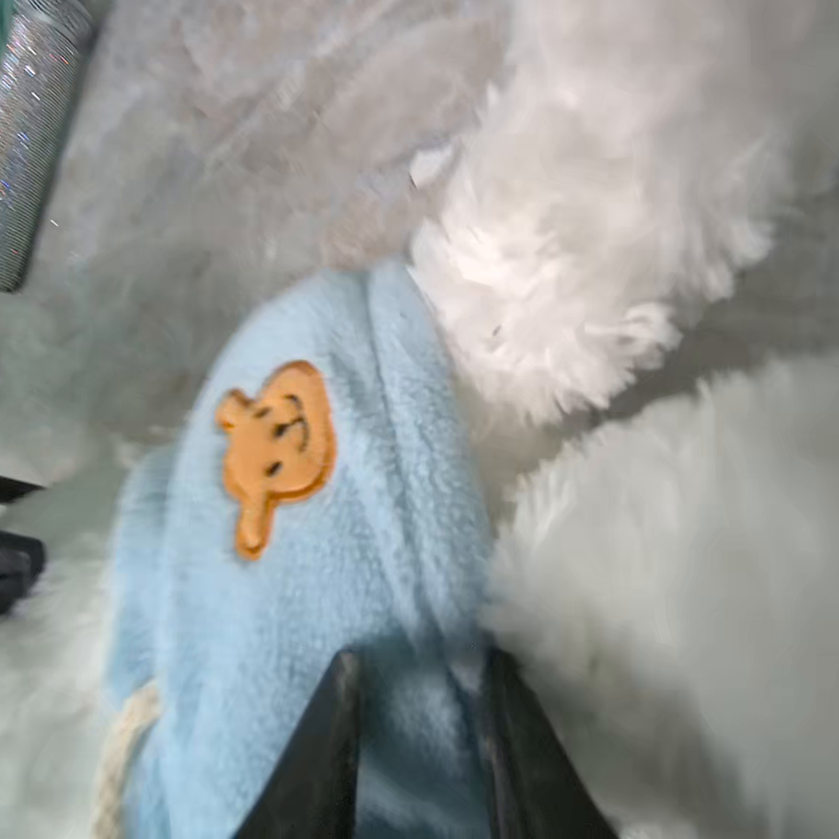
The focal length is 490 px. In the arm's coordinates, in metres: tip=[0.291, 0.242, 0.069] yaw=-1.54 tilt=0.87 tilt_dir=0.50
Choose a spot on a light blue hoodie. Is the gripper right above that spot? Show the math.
Light blue hoodie: at (306, 572)
Where the gripper would land: (414, 677)
Error right in the image ≈ -0.018 m
Error up in the image ≈ 0.019 m
Image right, in the arm's axes = (cos(yaw), sin(yaw)) = (cos(-1.54), sin(-1.54)) = (0.031, -1.000)
Image up, in the arm's axes = (-sin(yaw), cos(yaw)) = (1.000, 0.031)
Move = error right × image right + error up × image up = -0.018 × (0.031, -1.000) + 0.019 × (1.000, 0.031) = (0.018, 0.019) m
Target = tip + move = (0.291, 0.242) + (0.018, 0.019) = (0.309, 0.261) m
Distance to move = √(0.018² + 0.019²) = 0.026 m
Lined up (within 0.02 m)? 0.026 ≥ 0.02, so no
